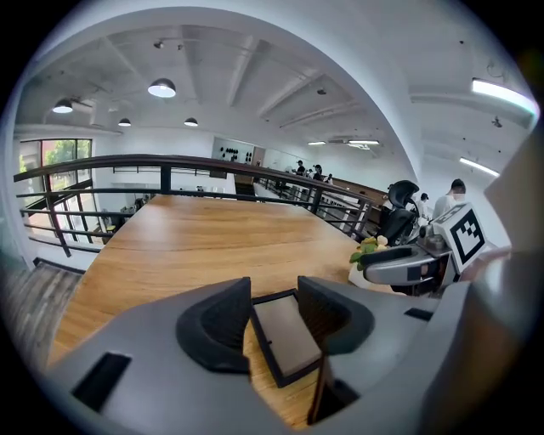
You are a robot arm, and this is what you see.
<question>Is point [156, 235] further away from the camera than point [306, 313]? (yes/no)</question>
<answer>yes</answer>
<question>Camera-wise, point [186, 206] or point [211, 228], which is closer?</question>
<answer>point [211, 228]</answer>
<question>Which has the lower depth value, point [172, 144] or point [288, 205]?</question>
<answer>point [288, 205]</answer>
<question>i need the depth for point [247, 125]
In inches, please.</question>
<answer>183.1 inches</answer>
